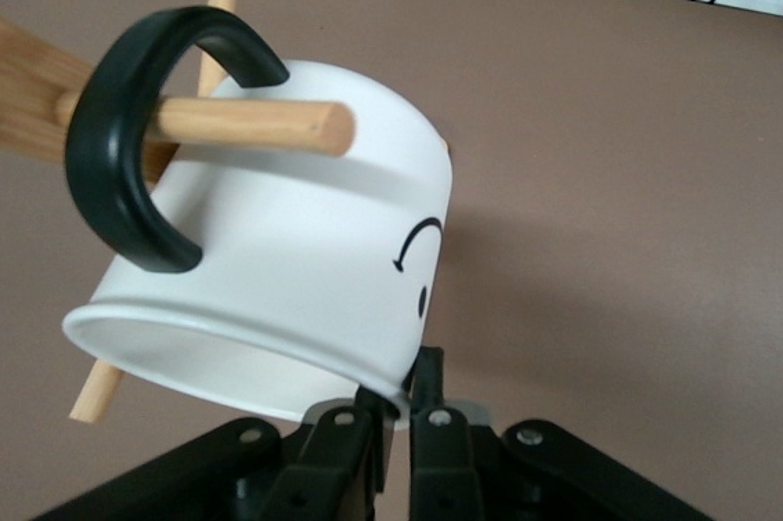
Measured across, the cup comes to 0.094 m.
